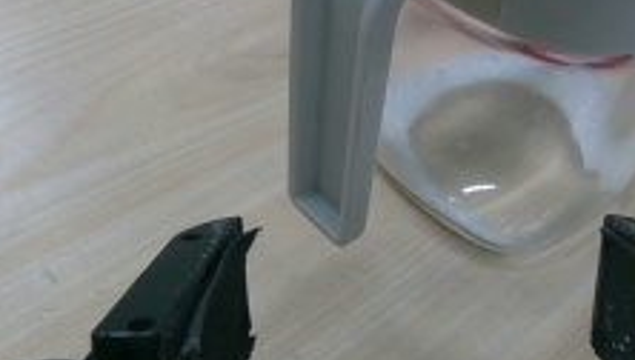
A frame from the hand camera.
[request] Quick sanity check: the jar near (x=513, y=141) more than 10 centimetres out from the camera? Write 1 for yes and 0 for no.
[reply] 1
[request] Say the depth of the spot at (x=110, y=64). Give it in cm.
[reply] 23.0 centimetres
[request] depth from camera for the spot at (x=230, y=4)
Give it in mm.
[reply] 258 millimetres
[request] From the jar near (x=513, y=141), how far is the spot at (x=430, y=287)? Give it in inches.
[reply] 2.6 inches
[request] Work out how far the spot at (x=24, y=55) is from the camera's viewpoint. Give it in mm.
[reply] 234 millimetres
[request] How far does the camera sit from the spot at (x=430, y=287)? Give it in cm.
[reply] 16.2 centimetres
